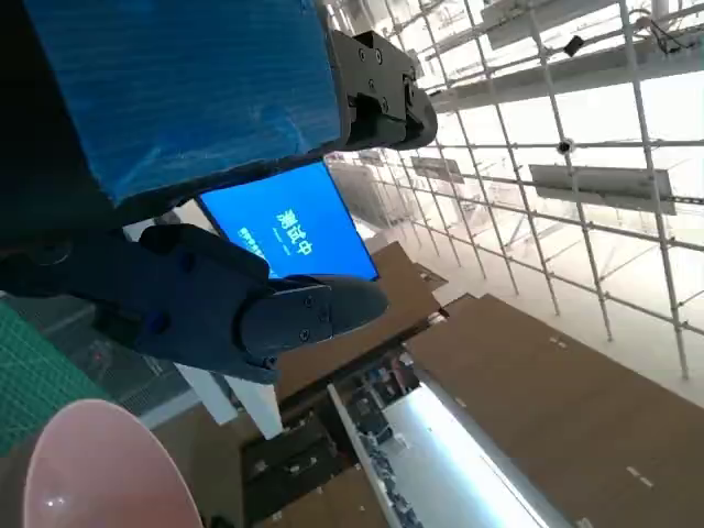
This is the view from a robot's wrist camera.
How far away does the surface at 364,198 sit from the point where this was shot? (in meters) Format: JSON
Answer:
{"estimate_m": 5.85}
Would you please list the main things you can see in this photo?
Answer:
I can see a dark gripper with a blue panel, a lit blue screen with white writing, a rounded pink object, a green gridded surface, brown panels and a metal grid.
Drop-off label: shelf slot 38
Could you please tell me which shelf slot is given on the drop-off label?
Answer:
The drop-off label gives shelf slot 38.
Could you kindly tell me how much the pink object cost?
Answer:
Sorry, the photo can't tell me that.
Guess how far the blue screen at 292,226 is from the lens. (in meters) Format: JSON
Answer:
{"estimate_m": 1.31}
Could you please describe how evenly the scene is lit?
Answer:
The lighting is uneven, with the upper right very bright and washed out while the gripper is quite dark.
